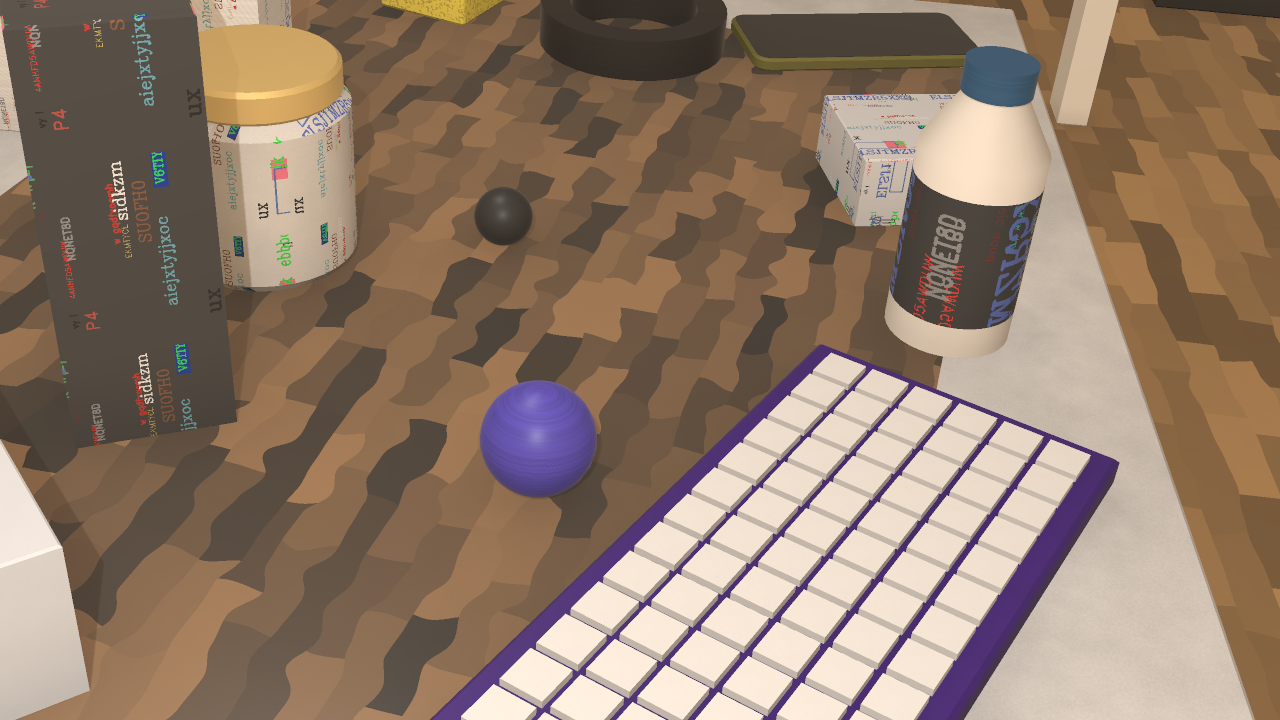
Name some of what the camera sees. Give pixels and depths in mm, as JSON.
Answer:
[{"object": "jar", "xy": [279, 154], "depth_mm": 626}]

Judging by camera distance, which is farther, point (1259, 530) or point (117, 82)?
point (1259, 530)

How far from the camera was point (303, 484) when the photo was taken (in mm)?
561

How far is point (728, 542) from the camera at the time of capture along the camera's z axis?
20.68 inches

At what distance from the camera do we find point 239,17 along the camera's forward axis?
0.73 metres

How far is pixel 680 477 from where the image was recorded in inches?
22.83

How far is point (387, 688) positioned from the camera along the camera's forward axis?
482mm

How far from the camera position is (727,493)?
21.54 inches

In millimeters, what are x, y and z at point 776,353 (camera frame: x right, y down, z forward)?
(58, -3, 654)

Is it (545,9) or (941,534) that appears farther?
(545,9)

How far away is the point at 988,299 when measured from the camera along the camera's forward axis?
25.41 inches

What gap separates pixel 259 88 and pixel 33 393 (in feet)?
0.49

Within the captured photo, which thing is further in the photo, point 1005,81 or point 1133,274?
point 1133,274

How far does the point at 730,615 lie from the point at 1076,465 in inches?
6.40

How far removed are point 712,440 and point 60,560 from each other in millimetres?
254

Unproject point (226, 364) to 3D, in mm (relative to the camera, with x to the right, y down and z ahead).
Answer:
(-155, 2, 572)

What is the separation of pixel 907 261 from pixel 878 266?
69mm

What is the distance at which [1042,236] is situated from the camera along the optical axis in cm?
75.7
